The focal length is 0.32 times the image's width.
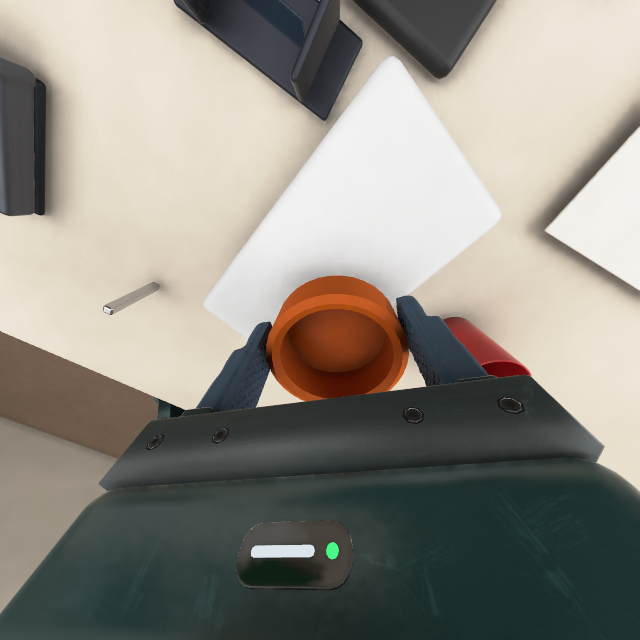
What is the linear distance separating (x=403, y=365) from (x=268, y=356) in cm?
7.6

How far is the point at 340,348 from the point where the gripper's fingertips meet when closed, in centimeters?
1.9

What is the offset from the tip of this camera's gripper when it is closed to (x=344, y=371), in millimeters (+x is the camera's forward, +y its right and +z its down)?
(16, 9, 35)

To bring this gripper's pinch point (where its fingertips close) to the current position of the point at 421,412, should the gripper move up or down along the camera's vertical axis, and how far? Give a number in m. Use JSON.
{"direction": "down", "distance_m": 0.020}

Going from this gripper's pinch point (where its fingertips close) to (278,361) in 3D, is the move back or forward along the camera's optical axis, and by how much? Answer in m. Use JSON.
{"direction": "back", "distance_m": 0.018}

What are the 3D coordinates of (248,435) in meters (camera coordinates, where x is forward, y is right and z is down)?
(0.061, -0.019, 0.030)

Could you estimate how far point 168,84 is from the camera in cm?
20.7

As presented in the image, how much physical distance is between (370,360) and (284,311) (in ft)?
0.246

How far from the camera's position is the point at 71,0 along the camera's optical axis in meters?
0.187

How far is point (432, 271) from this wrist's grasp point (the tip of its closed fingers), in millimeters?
86

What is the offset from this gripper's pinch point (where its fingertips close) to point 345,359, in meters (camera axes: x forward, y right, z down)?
(0.011, 0.009, 0.026)

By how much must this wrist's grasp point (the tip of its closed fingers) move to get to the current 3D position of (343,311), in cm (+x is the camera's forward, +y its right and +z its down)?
(-0.7, 0.6, -0.7)

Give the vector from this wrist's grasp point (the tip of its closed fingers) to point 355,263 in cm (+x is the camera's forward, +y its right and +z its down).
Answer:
(2.0, 1.7, -4.4)

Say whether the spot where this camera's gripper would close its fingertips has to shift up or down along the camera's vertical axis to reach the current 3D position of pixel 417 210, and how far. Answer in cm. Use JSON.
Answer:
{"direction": "up", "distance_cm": 7.4}

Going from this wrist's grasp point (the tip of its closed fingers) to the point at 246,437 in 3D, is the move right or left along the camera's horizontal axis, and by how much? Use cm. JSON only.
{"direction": "left", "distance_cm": 2.8}

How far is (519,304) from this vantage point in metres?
0.283

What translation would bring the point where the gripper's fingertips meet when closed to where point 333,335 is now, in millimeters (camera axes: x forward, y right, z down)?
(2, 0, 8)

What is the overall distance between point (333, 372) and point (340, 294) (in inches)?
2.99

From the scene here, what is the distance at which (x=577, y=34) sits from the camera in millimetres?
178

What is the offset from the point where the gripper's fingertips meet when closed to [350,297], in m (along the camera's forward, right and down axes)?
(-0.040, 0.006, -0.013)
